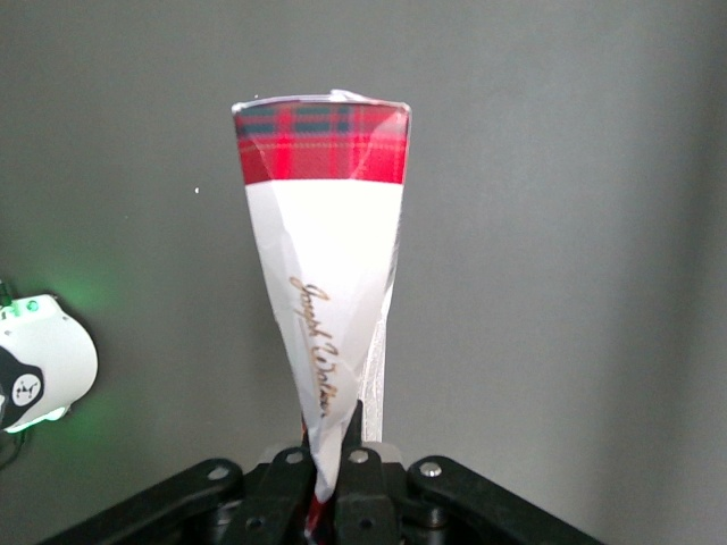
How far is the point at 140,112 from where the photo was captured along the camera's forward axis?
594mm

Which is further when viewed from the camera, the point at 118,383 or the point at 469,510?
the point at 118,383

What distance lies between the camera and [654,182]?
55.6cm

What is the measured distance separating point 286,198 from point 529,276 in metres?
0.534

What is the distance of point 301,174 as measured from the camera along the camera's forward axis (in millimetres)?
105

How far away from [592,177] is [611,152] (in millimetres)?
38

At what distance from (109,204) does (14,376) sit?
247 millimetres

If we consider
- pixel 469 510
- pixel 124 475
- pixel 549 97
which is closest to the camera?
pixel 469 510

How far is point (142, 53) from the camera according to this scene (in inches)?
22.94

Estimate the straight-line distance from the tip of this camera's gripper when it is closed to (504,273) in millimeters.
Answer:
469

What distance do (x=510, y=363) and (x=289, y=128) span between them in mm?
563

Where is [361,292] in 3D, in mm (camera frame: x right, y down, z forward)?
(-1, 3, 109)

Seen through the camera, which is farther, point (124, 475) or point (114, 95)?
point (124, 475)

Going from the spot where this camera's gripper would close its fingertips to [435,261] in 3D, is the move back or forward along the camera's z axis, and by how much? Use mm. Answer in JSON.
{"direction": "forward", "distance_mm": 428}

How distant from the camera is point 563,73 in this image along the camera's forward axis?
546mm

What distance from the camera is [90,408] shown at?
66.2 cm

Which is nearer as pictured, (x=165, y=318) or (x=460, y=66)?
(x=460, y=66)

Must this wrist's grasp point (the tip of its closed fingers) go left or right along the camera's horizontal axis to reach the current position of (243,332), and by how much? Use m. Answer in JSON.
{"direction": "left", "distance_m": 0.163}

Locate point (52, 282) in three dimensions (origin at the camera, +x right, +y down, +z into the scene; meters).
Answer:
(-0.459, 0.005, 0.639)

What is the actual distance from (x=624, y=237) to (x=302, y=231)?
58.1 cm

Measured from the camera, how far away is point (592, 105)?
21.61 inches

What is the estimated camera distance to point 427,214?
583 mm

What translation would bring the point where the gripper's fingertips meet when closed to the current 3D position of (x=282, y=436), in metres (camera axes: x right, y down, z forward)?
(-0.112, 0.179, 0.479)

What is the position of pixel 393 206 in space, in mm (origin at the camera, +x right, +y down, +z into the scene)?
(7, -18, 110)

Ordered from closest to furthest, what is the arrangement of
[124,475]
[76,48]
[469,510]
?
[469,510] → [76,48] → [124,475]

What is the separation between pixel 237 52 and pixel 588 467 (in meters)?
0.739

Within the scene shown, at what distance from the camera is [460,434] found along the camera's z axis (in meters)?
0.621
